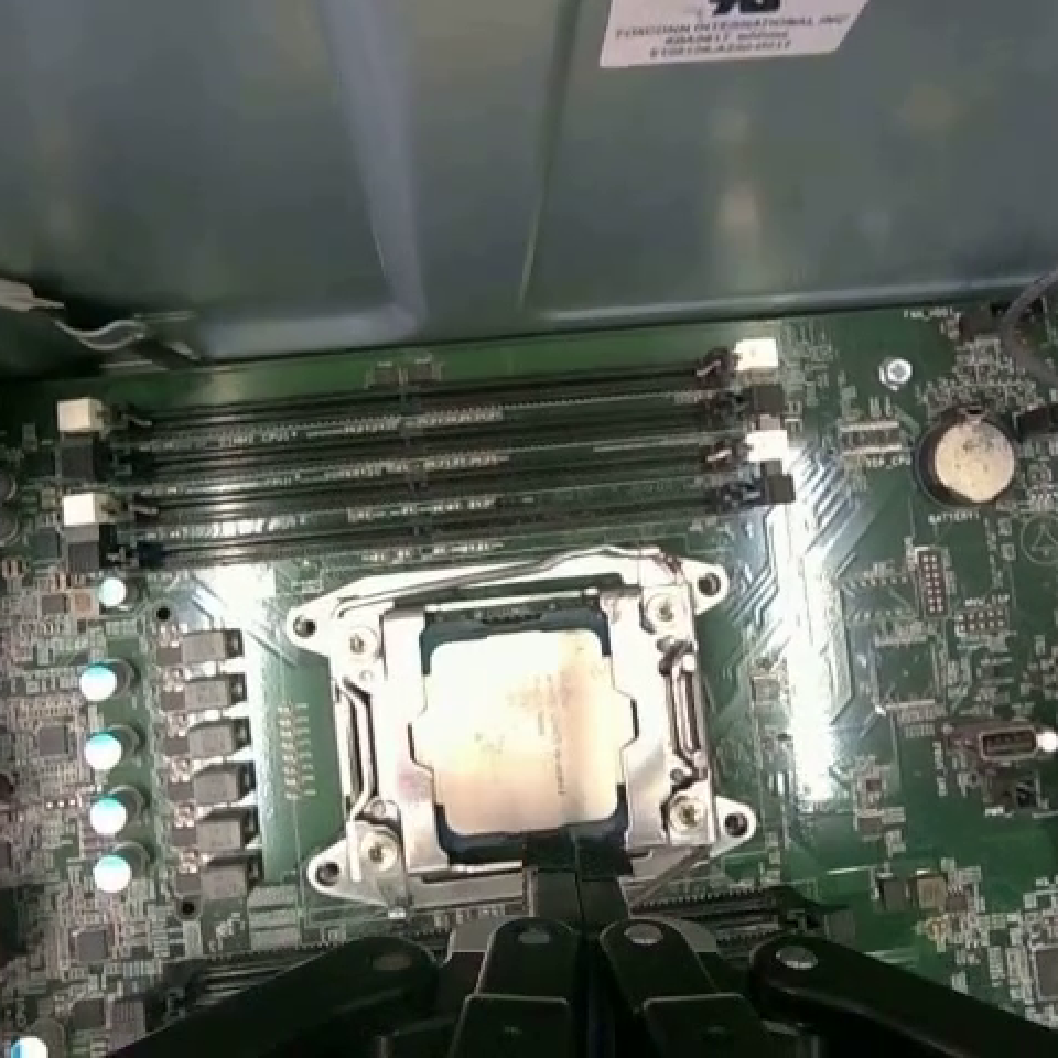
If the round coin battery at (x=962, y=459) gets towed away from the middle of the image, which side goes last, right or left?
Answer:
left
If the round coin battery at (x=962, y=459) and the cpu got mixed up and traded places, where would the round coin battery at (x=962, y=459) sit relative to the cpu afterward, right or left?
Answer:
left
